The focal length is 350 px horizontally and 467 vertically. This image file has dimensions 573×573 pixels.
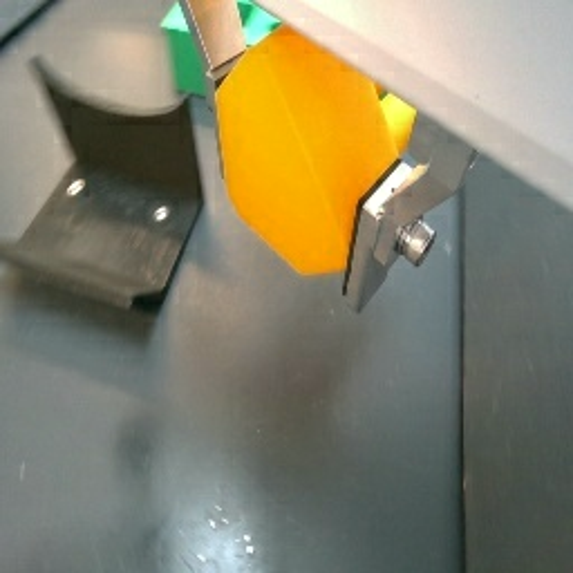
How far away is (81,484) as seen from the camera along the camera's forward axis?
195mm

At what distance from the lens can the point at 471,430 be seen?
0.662 feet

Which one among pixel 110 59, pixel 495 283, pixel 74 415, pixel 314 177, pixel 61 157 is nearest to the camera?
pixel 314 177

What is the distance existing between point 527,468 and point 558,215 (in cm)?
12.5

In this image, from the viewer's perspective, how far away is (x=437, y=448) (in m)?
0.208

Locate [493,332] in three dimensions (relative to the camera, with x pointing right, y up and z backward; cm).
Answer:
(13.5, -2.2, -21.8)

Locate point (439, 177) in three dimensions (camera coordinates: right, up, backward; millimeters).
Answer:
(43, 22, -93)

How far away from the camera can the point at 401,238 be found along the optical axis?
11.2 cm

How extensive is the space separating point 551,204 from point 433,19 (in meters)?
0.224

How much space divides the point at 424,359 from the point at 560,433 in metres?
0.078

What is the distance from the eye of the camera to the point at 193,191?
27.9cm

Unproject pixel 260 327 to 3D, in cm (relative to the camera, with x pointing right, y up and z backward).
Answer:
(-1.3, -2.1, -24.1)

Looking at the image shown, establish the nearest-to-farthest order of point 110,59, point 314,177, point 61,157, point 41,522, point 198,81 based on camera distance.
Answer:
point 314,177
point 41,522
point 61,157
point 198,81
point 110,59

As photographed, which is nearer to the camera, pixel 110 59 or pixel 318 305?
pixel 318 305

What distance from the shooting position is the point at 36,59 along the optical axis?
24.8cm

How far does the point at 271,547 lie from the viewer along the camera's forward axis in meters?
0.184

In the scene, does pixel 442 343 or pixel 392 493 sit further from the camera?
pixel 442 343

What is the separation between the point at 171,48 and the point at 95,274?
19.5 centimetres

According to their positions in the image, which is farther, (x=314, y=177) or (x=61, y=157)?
(x=61, y=157)

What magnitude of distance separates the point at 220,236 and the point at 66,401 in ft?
0.442

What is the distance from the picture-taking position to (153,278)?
0.249 metres

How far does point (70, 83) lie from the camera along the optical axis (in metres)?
0.362

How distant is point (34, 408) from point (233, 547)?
13.8cm
